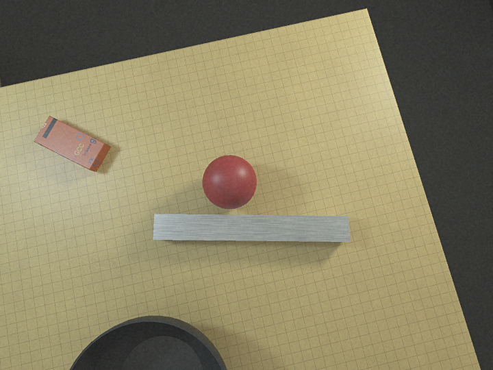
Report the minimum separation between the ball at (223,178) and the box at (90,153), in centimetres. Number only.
11.9

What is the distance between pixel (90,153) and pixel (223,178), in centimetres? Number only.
16.0

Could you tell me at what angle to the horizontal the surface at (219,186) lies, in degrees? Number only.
23

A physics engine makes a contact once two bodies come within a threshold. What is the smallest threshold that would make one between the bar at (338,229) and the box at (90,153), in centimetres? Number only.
8.9

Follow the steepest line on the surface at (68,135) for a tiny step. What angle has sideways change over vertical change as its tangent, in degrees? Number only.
90

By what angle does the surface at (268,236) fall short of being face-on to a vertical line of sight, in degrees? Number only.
0

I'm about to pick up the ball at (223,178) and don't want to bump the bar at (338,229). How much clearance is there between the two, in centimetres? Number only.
0.7

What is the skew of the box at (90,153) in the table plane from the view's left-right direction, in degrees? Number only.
26

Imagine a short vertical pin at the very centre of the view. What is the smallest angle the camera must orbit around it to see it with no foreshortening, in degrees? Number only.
83

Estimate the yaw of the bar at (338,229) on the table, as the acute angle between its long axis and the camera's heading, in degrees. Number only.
89

